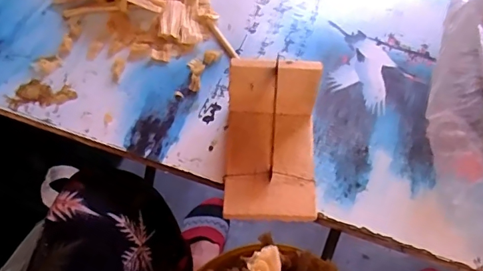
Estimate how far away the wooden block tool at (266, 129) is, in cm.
36.7
